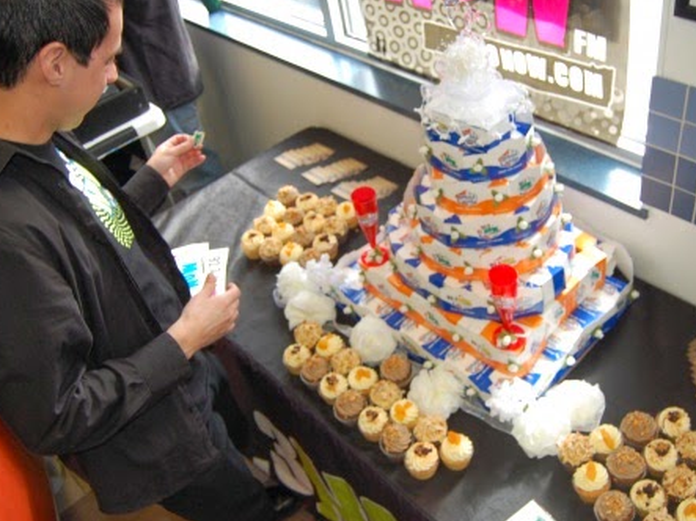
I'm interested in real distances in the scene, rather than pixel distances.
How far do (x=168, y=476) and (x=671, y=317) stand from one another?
1.16 metres

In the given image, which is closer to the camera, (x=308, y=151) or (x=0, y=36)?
(x=0, y=36)

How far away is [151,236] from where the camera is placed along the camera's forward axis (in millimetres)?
1525

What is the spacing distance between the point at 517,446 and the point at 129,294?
0.82 m

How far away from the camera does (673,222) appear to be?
1.57m

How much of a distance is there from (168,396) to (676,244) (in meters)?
1.15

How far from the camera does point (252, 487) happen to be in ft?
5.87

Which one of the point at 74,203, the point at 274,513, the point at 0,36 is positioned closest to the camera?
the point at 0,36

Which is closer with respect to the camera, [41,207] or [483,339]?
[41,207]

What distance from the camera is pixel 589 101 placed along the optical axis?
1.76m

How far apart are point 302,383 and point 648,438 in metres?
0.77

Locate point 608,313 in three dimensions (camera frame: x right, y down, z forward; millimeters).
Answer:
(584, 118, 1585)

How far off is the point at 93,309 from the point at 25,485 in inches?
41.1

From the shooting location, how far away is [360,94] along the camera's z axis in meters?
2.24

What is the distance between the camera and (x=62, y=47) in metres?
1.11

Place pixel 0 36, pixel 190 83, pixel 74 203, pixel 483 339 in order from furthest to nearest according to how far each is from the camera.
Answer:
pixel 190 83 > pixel 483 339 > pixel 74 203 > pixel 0 36

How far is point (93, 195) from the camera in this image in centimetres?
143

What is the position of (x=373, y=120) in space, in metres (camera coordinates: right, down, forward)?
(0.08, -0.45, 2.29)

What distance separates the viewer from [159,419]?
149cm

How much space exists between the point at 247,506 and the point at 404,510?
1.59 feet

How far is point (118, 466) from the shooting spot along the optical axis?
1.49 meters

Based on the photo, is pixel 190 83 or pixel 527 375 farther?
pixel 190 83

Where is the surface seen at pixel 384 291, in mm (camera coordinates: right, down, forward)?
(86, 72, 1709)
